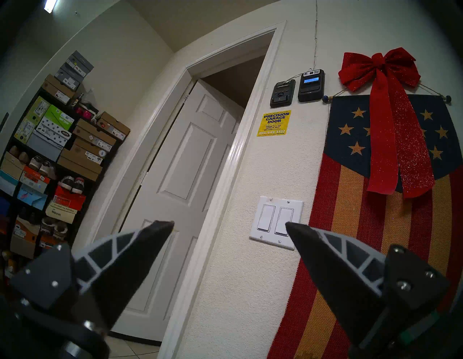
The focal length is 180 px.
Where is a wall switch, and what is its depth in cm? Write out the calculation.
Position in the image: (274, 212)
Edges: (271, 243), (281, 198)
Size in pixels = √((281 - 271)² + (243 - 198)²) = 46 px
True size ≈ 11.0 cm
Distance = focal length × true size / size in pixels = 180 × 11.0 / 46 = 43.0 cm
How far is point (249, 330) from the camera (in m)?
0.334
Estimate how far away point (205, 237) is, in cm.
49.4
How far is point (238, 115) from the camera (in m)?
1.595
